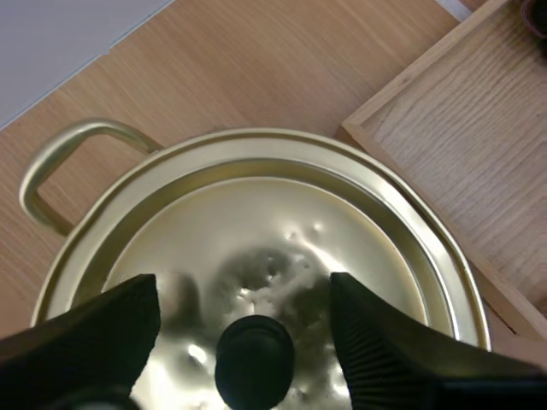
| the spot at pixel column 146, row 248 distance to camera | 0.130 metres |
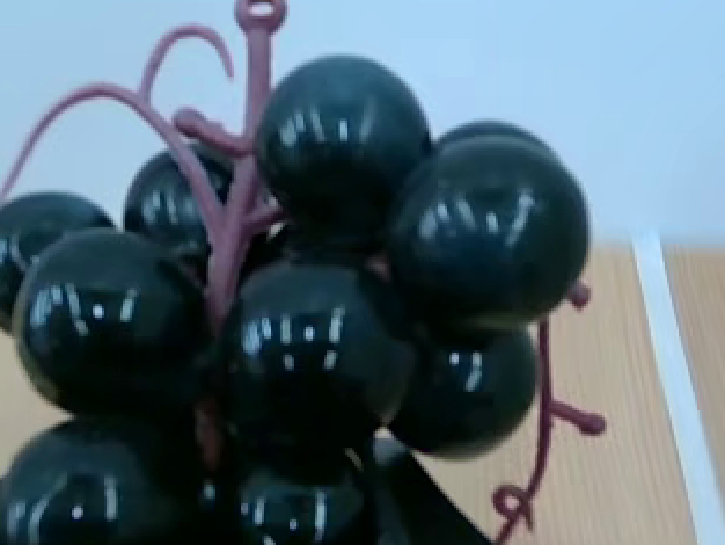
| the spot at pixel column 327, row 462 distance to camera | 0.097 metres |
